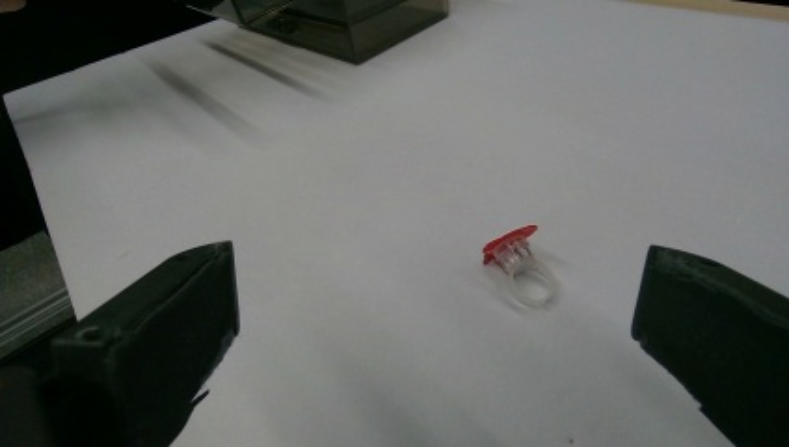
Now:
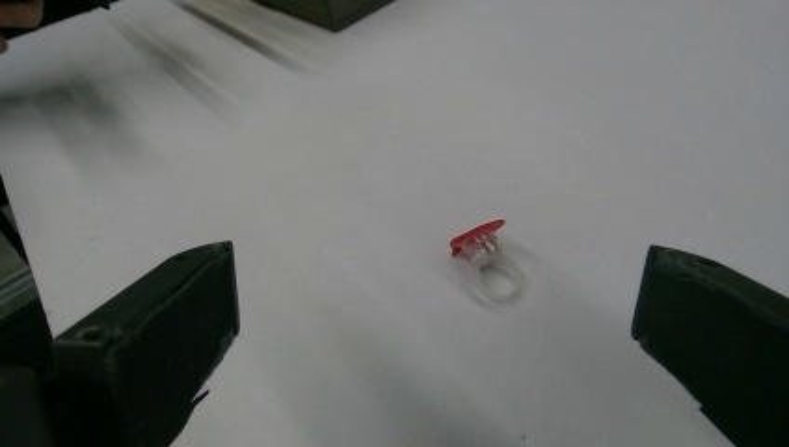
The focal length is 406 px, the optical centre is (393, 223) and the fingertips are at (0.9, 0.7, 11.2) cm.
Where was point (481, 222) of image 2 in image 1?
[513, 228]
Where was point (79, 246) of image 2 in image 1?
[111, 261]
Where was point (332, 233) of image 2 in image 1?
[360, 244]
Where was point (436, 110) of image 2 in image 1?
[459, 130]
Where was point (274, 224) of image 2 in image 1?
[302, 235]
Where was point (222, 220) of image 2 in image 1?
[252, 233]
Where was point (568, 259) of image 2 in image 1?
[601, 265]
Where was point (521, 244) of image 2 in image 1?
[552, 251]
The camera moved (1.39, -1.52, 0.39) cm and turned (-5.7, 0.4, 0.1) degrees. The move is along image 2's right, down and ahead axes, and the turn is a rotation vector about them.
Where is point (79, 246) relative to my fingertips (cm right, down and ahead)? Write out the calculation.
In image 1: (111, 261)
Lens distortion: small
Corrected for the turn = (111, 261) rotated by (5.7, -0.4, -0.1) degrees = (108, 221)
Parallax in x = 108 - 79 = 29 px
Pixels from centre = 108 - 393 = -285 px
Depth = (focal length × move right - pixels from centre × move ahead) / parallax = (406 × 1.39 - (-285) × 0.39) / 29 = (564.34 - (-111.15)) / 29 = 675.49 / 29 = 23.3 cm
Right of the camera ≈ -18.3 cm
Down from the camera ≈ 1.4 cm
Offset = (right, down, depth) - fingertips = (-18.3, 1.4, 23.3) - (0.9, 0.7, 11.2) = (-19.2, 0.7, 12.1) cm
Between the fingers? no
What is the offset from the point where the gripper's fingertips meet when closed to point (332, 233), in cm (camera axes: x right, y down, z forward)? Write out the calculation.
In image 1: (360, 244)
Lens distortion: small
Corrected for the turn = (360, 244) rotated by (5.7, -0.4, -0.1) degrees = (357, 204)
Parallax in y = 204 - 233 = -29 px
Pixels from centre = 204 - 223 = -19 px
Depth = (focal length × move down - pixels from centre × move ahead) / parallax = (406 × (-1.52) - (-19) × 0.39) / (-29) = (-617.12 - (-7.41)) / (-29) = -609.71 / (-29) = 21.0 cm
Right of the camera = (x - centre x) × depth / focal length = (332 - 393) × 21.0 / 406 = -3.2 cm
Down from the camera = (y - centre y) × depth / focal length = (233 - 223) × 21.0 / 406 = 0.5 cm
Offset = (right, down, depth) - fingertips = (-3.2, 0.5, 21.0) - (0.9, 0.7, 11.2) = (-4.1, -0.2, 9.8) cm
Between the fingers? no
